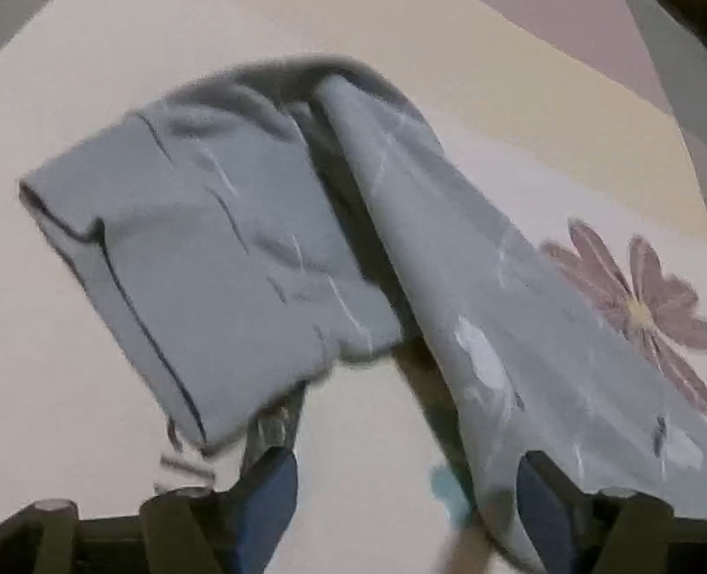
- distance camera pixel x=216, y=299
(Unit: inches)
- 6.9 inches
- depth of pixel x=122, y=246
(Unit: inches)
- 6.4 inches
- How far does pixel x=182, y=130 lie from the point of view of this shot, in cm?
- 18.9 centimeters
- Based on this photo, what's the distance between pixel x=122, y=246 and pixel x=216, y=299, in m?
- 0.030 meters
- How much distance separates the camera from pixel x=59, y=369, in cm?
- 14.5 centimeters
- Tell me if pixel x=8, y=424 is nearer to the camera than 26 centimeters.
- Yes
